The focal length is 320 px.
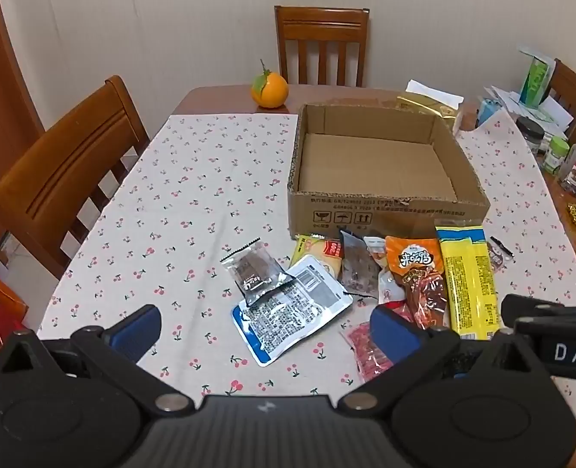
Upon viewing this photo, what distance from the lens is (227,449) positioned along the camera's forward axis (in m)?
0.046

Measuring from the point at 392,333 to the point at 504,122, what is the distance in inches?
25.21

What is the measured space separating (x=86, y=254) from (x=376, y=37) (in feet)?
4.434

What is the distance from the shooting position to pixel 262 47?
1.247 m

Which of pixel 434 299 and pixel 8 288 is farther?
pixel 8 288

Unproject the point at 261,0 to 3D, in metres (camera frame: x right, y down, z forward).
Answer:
(-0.094, -0.983, 1.079)

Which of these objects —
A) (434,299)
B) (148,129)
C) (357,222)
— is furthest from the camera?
(148,129)

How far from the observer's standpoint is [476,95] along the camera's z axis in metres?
1.264

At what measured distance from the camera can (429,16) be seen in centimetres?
104.4

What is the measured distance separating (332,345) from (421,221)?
179 mm

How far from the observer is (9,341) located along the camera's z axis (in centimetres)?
6.4

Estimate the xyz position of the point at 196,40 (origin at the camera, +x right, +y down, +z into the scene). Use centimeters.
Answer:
(-40.3, -88.7, 122.3)

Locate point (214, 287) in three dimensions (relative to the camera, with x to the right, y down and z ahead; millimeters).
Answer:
(-85, 62, 361)

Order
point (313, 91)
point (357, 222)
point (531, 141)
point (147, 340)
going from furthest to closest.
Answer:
point (313, 91)
point (531, 141)
point (357, 222)
point (147, 340)

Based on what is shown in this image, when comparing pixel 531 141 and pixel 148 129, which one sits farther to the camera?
pixel 148 129

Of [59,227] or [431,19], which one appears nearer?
[59,227]

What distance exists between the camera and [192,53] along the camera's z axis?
1.272 metres

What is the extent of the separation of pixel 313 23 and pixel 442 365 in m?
1.347

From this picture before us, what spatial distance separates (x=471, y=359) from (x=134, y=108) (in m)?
0.709

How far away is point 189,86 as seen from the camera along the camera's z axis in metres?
1.401

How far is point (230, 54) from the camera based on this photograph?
1275 mm

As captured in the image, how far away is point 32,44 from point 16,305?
1.459m

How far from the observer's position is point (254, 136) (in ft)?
1.888
